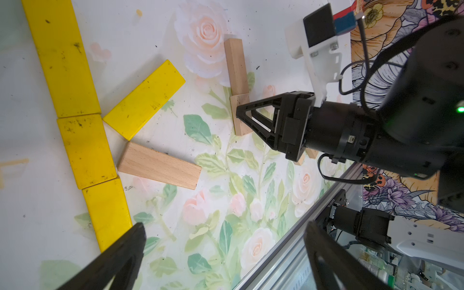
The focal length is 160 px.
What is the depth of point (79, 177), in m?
0.14
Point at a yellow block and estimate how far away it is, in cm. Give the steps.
Position in the image: (87, 150)
Opposite edges: (78, 116), (98, 183)
Span in pixels = √((98 − 78)² + (183 − 116)²) = 70 px
True span ≈ 5.8 cm
Depth = focal length × true span / span in pixels = 160 × 5.8 / 70 = 13.3 cm
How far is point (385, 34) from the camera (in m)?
0.54
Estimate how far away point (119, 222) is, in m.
0.16
